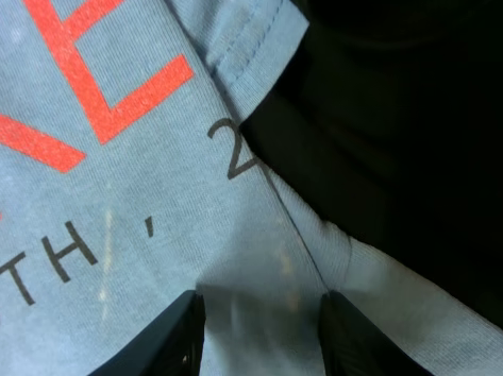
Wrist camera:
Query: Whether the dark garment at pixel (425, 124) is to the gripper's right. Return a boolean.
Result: true
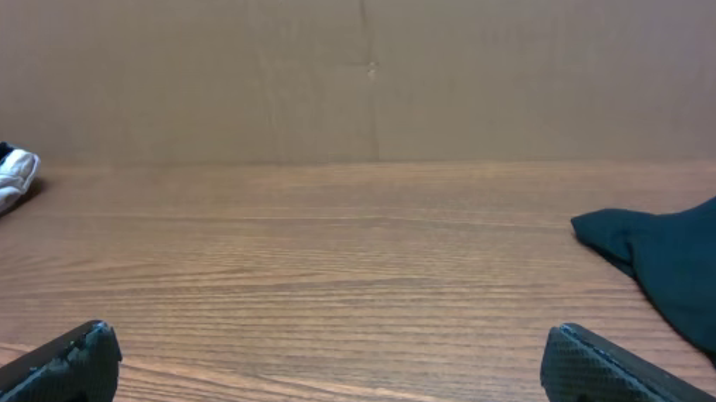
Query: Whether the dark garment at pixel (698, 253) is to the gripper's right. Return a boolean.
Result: true
